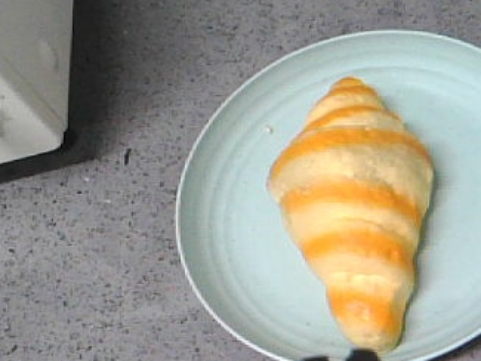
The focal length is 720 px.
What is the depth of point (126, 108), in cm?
46.2
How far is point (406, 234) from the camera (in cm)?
34.2
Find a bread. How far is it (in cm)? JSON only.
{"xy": [350, 182], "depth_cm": 34.1}
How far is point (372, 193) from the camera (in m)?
0.34
